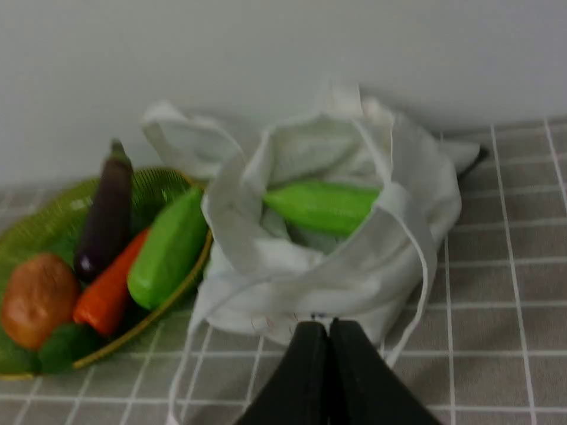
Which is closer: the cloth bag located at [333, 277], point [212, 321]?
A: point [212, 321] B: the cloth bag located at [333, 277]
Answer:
B
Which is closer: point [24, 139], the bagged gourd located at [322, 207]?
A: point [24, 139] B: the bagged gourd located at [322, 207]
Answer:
B
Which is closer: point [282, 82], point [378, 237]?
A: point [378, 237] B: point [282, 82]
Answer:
A
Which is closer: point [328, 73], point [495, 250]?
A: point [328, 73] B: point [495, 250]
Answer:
B
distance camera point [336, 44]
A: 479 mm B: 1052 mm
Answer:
A
